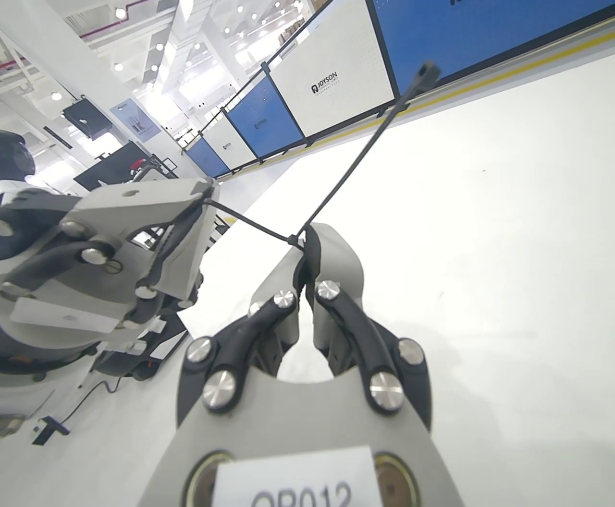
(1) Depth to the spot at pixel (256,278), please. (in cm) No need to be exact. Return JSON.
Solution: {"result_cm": 36}
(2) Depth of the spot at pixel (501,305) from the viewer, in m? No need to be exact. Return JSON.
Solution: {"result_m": 0.16}
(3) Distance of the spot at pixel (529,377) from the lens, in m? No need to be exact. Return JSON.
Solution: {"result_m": 0.13}
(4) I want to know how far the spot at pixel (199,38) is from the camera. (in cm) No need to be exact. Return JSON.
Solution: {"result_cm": 409}
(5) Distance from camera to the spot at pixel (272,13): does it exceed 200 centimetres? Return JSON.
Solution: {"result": true}
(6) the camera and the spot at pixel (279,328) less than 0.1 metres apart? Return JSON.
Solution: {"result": true}
